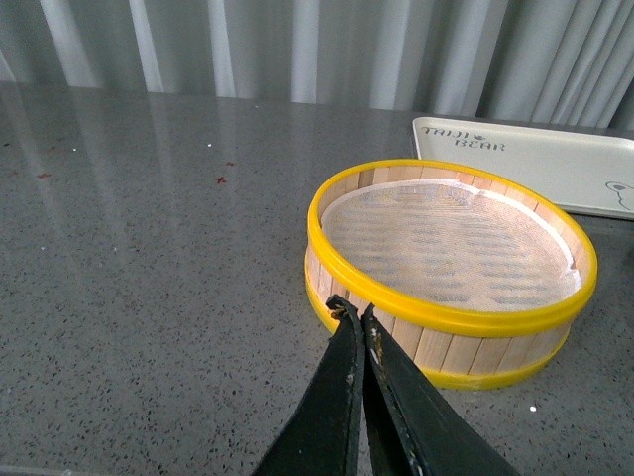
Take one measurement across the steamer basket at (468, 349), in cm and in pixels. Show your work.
Real span ≈ 20.4 cm
Opposite edges: (312, 200), (568, 331)
Span in pixels = √((568 − 312)² + (331 − 200)²) = 288 px
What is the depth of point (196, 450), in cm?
21.8
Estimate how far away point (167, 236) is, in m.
0.379
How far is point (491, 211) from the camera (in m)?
0.381
